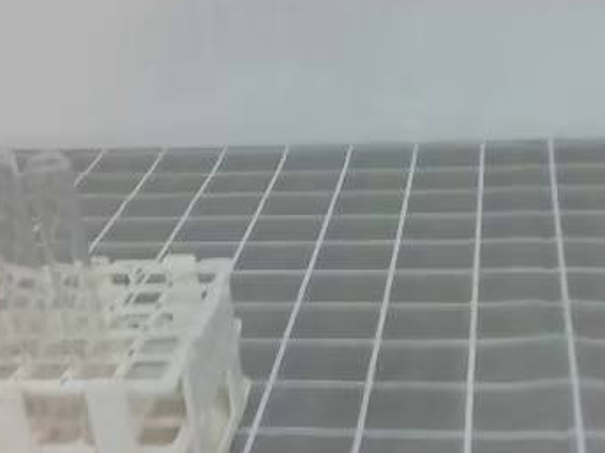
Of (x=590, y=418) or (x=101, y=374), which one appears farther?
(x=590, y=418)

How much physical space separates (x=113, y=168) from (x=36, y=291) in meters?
0.37

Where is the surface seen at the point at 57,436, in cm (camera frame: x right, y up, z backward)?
(-9.4, -8.0, -40.8)

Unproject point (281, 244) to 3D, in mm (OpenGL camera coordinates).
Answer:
(-13, -11, -653)

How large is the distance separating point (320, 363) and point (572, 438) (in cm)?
13.0

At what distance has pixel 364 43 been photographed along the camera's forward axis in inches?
30.62

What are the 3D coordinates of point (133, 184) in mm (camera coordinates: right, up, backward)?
(-119, 29, -764)

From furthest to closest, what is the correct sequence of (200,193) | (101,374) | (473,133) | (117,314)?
(473,133) → (200,193) → (117,314) → (101,374)

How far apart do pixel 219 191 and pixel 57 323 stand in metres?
0.33

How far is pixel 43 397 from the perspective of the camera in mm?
398

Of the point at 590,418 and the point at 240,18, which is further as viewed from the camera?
the point at 240,18

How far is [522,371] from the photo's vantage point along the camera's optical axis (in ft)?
1.64

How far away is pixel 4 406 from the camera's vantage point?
399 millimetres

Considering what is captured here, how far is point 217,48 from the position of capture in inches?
31.34

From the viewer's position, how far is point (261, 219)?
689 millimetres

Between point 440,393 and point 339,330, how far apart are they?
0.261ft

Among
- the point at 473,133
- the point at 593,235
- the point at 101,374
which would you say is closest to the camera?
the point at 101,374

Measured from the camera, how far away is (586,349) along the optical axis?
51.4 cm

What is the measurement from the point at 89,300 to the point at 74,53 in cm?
40.7

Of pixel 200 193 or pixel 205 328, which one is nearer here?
pixel 205 328

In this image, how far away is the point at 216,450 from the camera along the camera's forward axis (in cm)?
44.4

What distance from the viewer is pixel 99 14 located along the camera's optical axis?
798mm

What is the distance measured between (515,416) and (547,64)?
369mm
